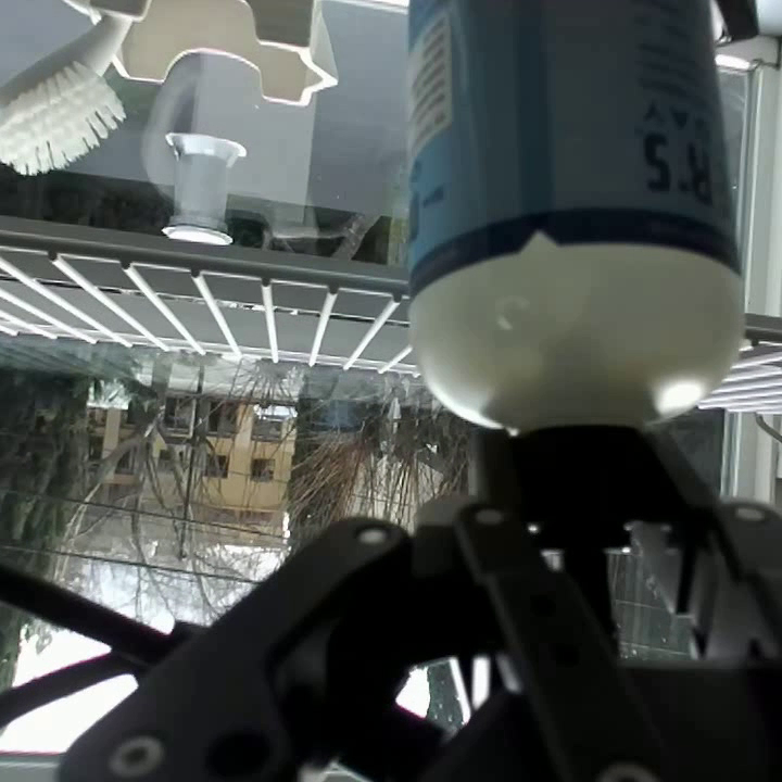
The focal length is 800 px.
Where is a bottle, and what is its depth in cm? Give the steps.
Location: (578, 318)
Endpoints: (408, 216), (732, 216)
Span in the image = 732 − 408 = 324 px
Real span ≈ 6.1 cm
Depth = focal length × real span ÷ span in the image = 800 × 6.1 ÷ 324 = 15.1 cm
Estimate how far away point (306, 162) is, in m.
0.659
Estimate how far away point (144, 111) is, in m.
0.630
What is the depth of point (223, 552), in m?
0.628
